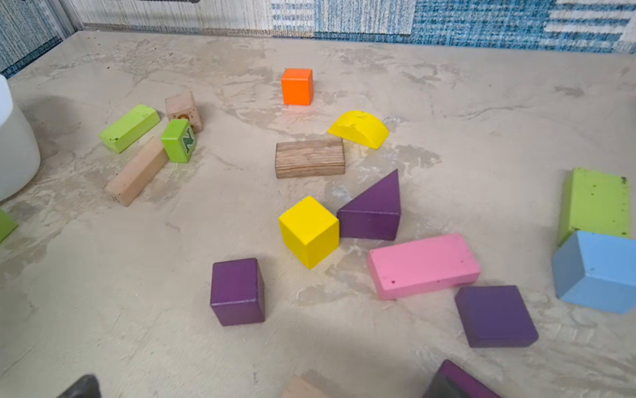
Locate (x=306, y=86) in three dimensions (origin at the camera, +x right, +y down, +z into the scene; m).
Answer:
(-0.015, -0.107, 0.348)

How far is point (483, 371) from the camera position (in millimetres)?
198

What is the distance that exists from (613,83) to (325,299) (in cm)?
33.8

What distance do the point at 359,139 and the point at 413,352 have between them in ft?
0.583

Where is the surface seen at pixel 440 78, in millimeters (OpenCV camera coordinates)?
(125, -118, 383)

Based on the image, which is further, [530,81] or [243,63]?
[243,63]

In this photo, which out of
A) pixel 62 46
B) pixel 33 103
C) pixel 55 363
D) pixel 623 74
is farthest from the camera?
pixel 62 46

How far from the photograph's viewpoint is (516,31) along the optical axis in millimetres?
439

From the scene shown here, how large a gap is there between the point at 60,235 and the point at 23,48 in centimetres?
51.2

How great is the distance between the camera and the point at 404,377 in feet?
0.641

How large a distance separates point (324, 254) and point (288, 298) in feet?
0.130

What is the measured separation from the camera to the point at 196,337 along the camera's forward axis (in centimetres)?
20.8

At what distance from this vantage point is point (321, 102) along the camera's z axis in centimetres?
36.9

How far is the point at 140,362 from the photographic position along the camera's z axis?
7.77 inches

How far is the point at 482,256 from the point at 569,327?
0.056 metres

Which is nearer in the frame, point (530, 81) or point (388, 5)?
point (530, 81)

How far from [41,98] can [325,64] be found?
1.309 ft

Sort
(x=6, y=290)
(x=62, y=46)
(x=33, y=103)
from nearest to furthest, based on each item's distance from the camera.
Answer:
(x=6, y=290)
(x=33, y=103)
(x=62, y=46)

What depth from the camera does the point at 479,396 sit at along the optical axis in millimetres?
176

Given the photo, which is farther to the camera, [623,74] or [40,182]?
[623,74]

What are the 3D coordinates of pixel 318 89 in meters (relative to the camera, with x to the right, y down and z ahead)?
(-0.003, -0.115, 0.386)

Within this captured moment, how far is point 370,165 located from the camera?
0.304 meters

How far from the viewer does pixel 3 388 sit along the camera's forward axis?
184mm
